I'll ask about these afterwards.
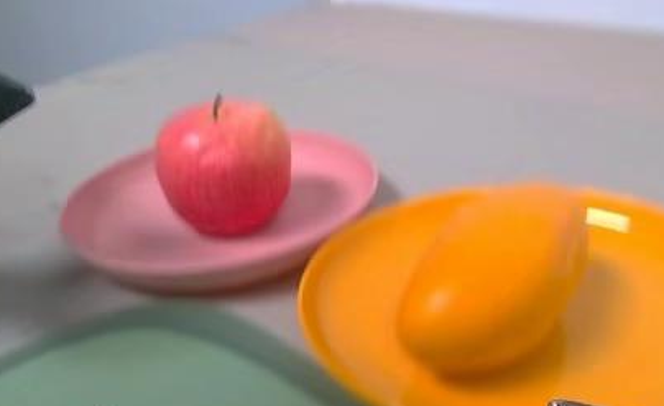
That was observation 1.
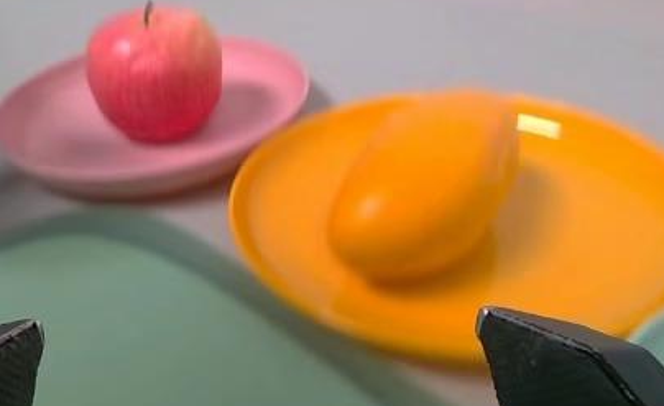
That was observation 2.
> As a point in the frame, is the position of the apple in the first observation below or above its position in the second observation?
Below
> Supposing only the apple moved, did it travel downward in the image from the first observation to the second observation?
No
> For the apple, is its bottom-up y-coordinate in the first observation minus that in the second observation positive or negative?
Negative
